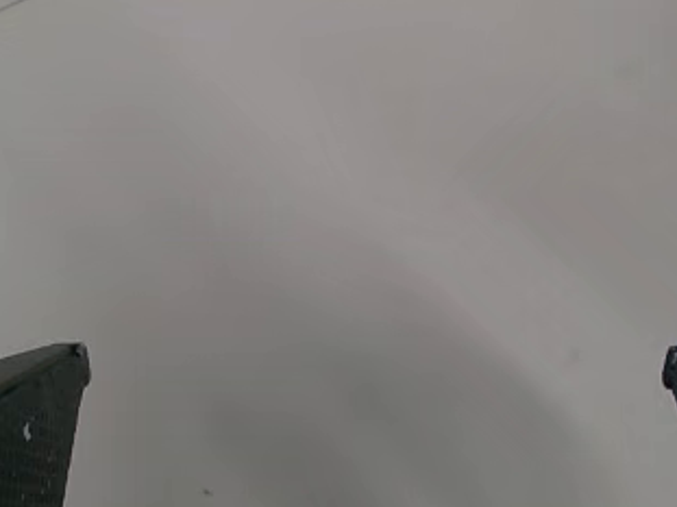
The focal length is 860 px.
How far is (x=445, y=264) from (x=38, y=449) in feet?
0.463

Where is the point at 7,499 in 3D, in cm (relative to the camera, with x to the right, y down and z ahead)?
(-3.0, 2.2, 7.6)

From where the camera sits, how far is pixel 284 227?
0.733 ft

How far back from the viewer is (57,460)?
0.091m

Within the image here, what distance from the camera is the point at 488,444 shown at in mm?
183

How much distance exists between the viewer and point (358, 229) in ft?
0.727

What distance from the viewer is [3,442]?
76 mm

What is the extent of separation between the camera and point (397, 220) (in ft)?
0.728

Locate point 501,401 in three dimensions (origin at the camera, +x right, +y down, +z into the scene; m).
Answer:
(0.036, 0.033, 0.189)

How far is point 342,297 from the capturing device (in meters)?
0.210

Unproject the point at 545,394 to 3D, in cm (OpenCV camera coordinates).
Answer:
(4.5, 3.1, 18.9)

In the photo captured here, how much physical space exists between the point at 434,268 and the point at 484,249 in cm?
1.4

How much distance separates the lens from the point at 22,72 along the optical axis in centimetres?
27.1

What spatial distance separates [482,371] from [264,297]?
5.5 cm

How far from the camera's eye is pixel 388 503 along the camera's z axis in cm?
17.8
